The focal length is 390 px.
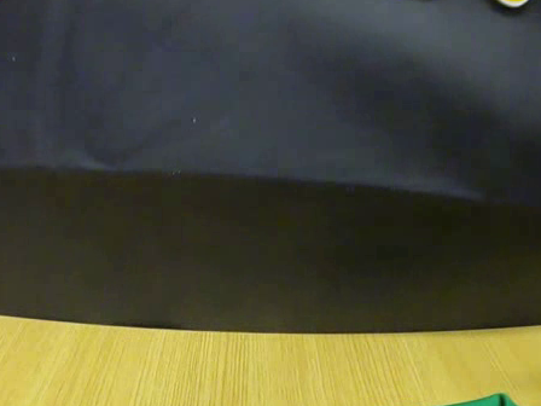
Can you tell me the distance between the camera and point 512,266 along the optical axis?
1.153 ft

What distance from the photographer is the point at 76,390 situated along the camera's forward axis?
31.6 centimetres

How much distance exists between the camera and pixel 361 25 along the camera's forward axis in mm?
285

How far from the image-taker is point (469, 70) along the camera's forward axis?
291 mm

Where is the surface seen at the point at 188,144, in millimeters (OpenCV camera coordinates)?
(-67, -56, 311)

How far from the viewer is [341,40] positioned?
0.29 meters

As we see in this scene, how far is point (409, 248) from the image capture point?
0.36 metres

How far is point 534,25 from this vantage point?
26.5 centimetres

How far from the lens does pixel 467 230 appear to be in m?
0.34

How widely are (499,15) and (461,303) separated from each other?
350 mm

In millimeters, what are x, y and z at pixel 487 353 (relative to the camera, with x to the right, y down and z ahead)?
(249, 188, 360)

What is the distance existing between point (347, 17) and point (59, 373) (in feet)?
1.57

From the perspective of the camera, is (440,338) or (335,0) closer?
(335,0)

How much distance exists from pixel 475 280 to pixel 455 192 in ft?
0.41

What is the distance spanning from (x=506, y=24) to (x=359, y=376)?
41.8 centimetres

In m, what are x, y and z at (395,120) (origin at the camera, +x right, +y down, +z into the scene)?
(0.106, -0.084, 0.317)

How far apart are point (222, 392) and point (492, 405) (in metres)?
0.26

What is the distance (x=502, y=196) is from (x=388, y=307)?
183 millimetres

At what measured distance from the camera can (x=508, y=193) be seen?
31.4 centimetres
